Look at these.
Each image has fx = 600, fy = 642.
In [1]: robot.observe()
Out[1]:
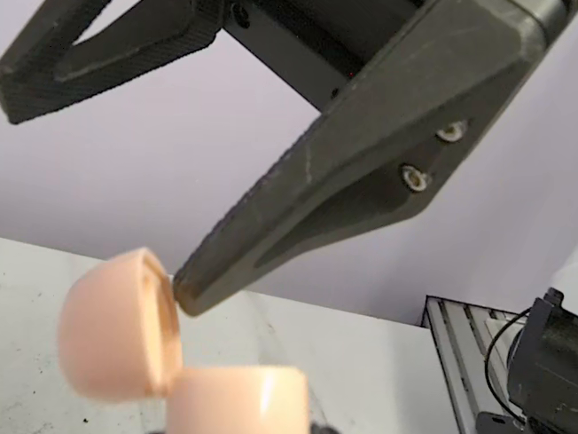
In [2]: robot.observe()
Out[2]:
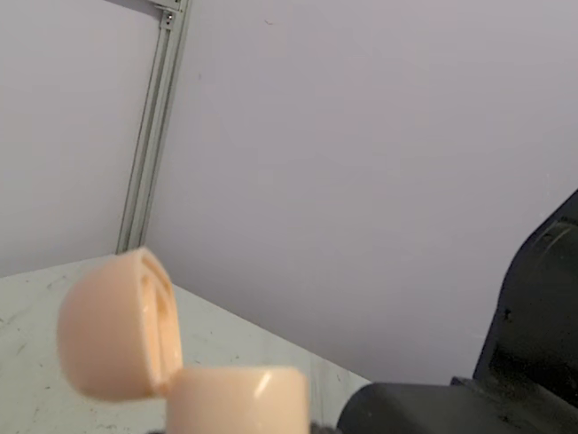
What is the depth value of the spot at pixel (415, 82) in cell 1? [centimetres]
11.3 centimeters.
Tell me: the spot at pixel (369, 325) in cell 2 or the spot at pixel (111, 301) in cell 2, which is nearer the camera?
The spot at pixel (111, 301) in cell 2.
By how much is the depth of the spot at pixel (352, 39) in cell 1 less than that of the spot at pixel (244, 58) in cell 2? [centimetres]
71.7 centimeters.
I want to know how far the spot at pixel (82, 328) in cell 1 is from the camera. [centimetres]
9.2 centimeters.
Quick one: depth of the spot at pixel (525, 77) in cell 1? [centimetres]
11.8 centimeters.
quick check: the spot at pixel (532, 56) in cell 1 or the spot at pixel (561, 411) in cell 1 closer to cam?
The spot at pixel (532, 56) in cell 1.
